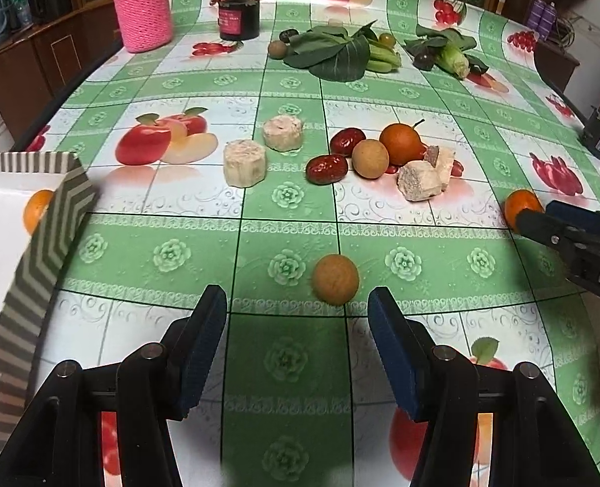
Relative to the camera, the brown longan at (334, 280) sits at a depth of 14.4 cm.
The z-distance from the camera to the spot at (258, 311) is 15.1 cm.
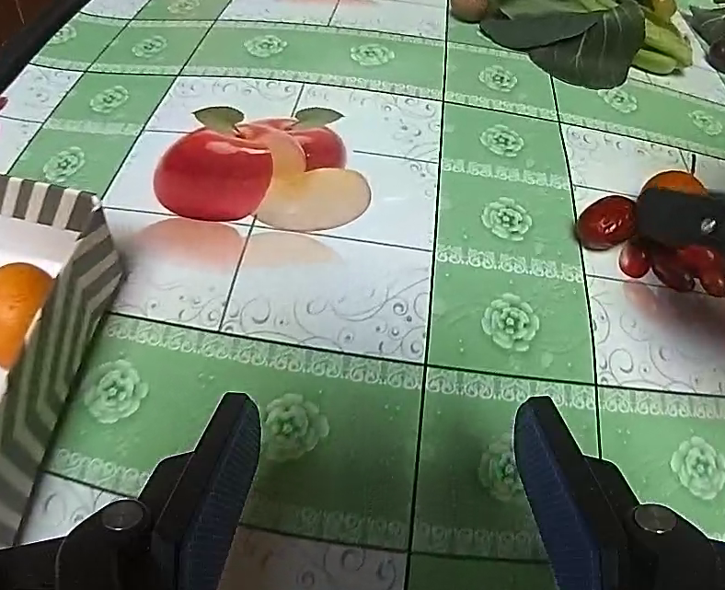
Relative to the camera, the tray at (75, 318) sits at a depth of 15.4 cm.
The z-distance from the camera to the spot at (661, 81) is 29.3 cm.
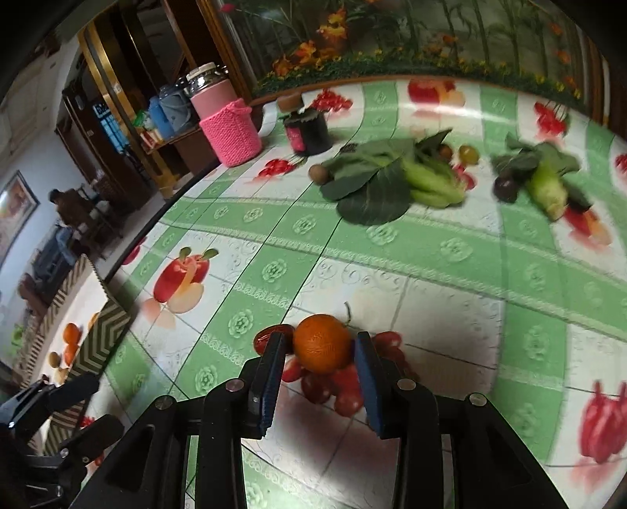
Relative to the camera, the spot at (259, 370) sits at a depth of 8.6 cm.
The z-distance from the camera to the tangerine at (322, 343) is 11.1 cm.
